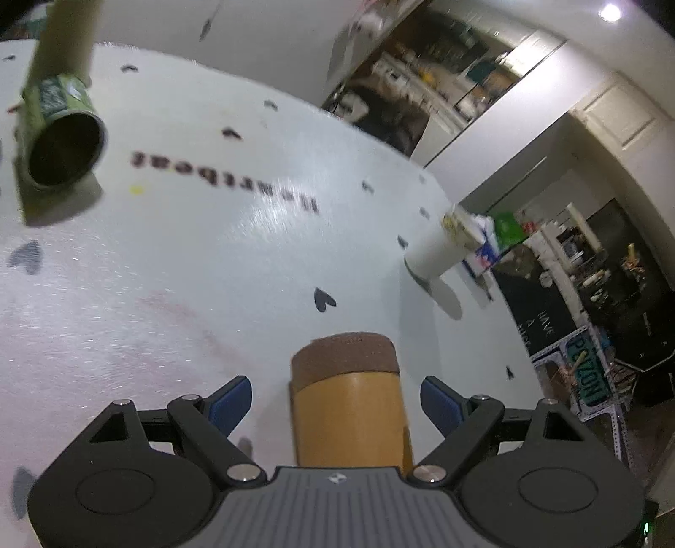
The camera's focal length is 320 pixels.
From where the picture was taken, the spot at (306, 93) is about 1.011 meters away.
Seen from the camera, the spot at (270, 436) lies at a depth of 0.186 meters.
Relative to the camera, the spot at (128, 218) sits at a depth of 0.195 meters.
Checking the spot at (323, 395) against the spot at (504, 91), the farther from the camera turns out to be the spot at (504, 91).
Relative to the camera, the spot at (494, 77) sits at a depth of 1.845 meters.
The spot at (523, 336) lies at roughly 1.416 meters from the camera.
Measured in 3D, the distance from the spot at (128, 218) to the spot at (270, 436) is 0.191 meters.
